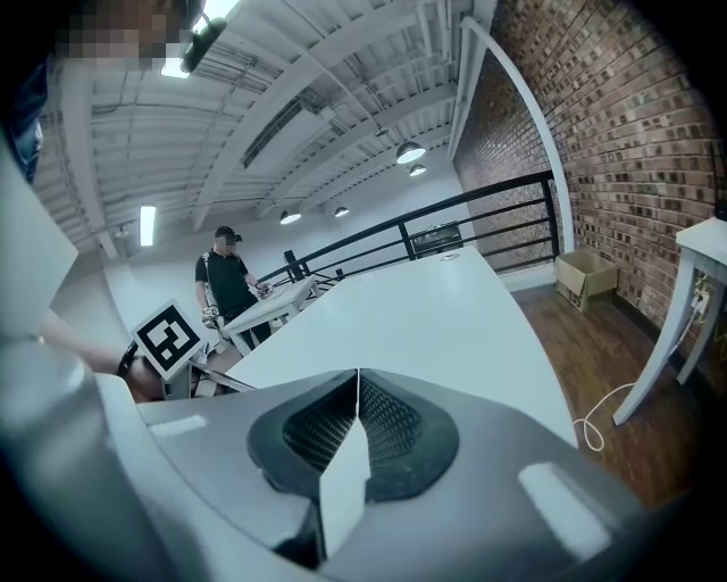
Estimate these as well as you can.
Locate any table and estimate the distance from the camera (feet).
<432, 318>, 0.9 feet
